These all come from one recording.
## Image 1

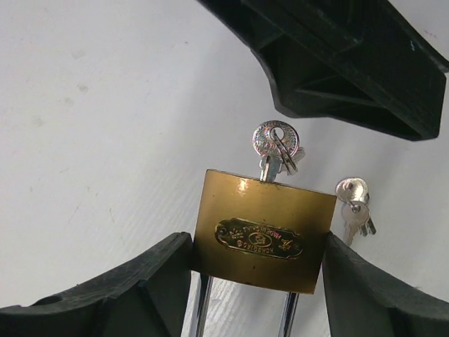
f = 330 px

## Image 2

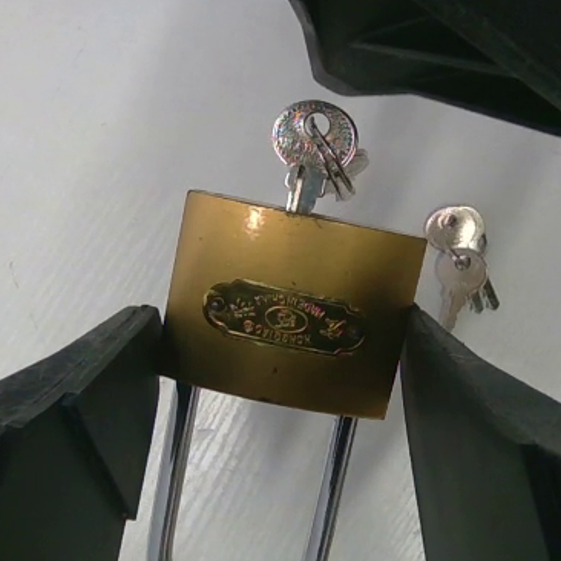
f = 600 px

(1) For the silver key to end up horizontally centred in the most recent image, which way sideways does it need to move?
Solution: Left.
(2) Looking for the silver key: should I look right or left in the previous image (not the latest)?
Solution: Right.
